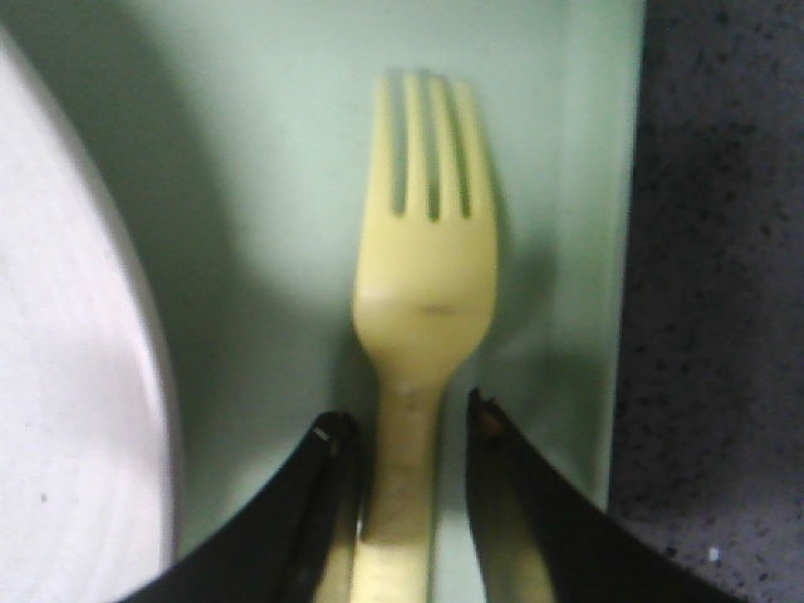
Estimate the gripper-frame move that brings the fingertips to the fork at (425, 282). 0.1 inches to the right / 1.3 inches up / 0.2 inches forward
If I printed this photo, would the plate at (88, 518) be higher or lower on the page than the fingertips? lower
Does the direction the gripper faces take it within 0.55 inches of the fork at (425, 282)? no
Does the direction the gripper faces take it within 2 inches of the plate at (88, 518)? no
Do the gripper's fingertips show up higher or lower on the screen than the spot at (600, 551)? higher
